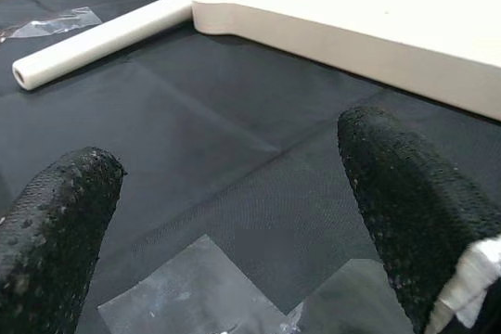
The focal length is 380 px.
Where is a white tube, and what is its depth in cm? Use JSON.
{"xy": [70, 55], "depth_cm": 33.3}
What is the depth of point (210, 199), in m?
0.194
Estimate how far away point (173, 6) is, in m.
0.409
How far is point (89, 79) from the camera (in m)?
0.323
